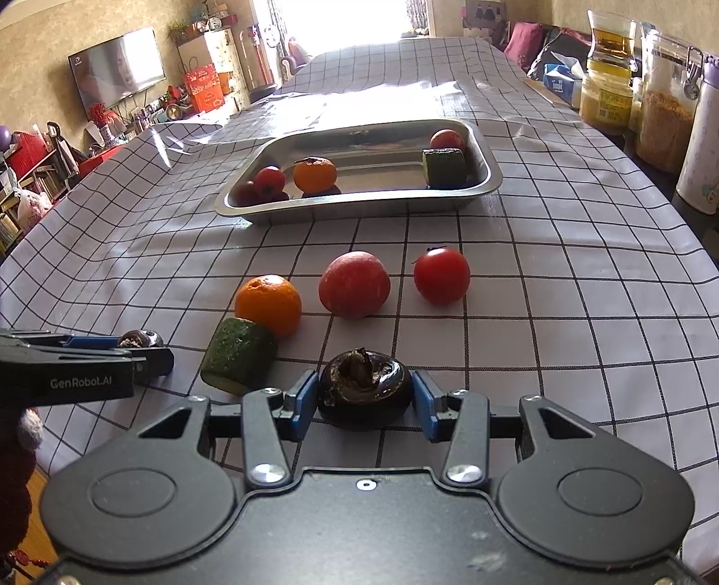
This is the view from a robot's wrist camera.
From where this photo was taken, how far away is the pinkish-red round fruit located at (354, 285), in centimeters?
Looks like 18.3 cm.
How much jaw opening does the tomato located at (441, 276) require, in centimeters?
Roughly 3.3 cm.
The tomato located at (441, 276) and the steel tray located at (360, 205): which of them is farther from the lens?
The steel tray is more distant.
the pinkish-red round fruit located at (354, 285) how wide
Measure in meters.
Just about 0.040 m.
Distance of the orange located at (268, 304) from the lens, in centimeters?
It's about 18.1 cm away.
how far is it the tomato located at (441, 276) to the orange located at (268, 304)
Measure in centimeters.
Around 9.8 cm, point to point.
